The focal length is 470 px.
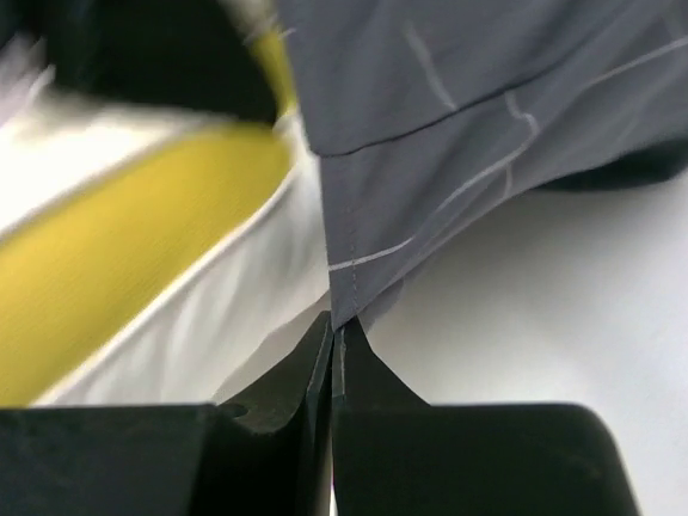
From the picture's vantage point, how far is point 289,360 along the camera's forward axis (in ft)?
0.332

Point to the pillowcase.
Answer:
(473, 88)

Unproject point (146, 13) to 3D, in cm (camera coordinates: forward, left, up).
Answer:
(13.6, 5.7, 7.0)

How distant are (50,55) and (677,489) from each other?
240mm

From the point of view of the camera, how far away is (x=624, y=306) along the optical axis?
0.658 feet

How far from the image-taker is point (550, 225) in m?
0.230

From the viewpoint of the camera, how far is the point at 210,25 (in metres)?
0.143

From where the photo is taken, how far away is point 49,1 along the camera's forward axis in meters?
0.127

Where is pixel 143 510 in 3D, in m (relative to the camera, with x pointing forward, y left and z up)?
(0.030, 0.013, -0.016)

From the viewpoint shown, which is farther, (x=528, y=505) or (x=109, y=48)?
(x=109, y=48)

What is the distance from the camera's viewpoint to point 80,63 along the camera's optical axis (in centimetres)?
13.1

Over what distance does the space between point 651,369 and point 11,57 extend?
24.1 cm

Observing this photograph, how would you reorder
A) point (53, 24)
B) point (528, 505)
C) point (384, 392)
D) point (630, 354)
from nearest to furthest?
point (528, 505), point (384, 392), point (53, 24), point (630, 354)

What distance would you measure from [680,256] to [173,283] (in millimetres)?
207

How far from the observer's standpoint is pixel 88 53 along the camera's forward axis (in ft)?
0.429

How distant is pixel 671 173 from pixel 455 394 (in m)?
0.142

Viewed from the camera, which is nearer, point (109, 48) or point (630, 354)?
point (109, 48)

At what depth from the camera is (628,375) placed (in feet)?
0.607
